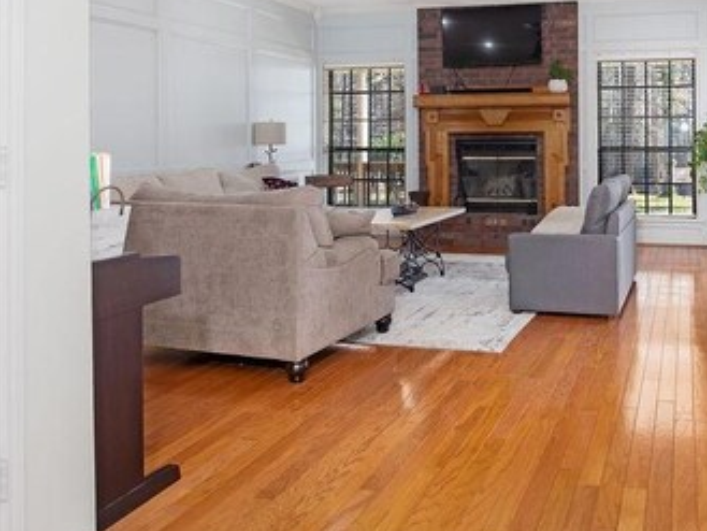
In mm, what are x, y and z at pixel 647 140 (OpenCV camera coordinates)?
(3302, -1389, 8115)

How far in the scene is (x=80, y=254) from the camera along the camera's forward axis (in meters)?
2.22

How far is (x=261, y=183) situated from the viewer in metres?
7.66

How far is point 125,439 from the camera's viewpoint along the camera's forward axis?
2619 millimetres

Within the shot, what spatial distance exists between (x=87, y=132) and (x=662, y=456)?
2225mm

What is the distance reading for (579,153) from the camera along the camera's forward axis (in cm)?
822

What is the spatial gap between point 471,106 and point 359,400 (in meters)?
5.55

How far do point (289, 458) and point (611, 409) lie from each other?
1.39 m

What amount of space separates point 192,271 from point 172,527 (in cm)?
177

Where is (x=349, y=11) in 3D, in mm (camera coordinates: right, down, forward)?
(-48, -3094, 9140)

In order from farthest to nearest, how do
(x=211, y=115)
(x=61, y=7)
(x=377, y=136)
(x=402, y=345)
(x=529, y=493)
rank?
(x=377, y=136) → (x=211, y=115) → (x=402, y=345) → (x=529, y=493) → (x=61, y=7)

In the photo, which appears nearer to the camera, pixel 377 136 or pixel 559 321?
pixel 559 321

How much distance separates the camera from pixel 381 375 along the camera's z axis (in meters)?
3.93

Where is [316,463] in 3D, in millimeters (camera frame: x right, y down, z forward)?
(-119, 711, 2899)

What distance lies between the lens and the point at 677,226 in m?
8.06

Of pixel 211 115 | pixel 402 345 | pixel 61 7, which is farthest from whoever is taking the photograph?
pixel 211 115

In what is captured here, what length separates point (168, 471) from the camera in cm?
281

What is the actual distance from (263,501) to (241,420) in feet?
2.69

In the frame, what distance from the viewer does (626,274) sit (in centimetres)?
533

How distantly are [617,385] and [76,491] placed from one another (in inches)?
94.2

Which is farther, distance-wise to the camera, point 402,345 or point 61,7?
point 402,345

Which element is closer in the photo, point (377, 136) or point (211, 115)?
point (211, 115)

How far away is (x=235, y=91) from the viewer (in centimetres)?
789
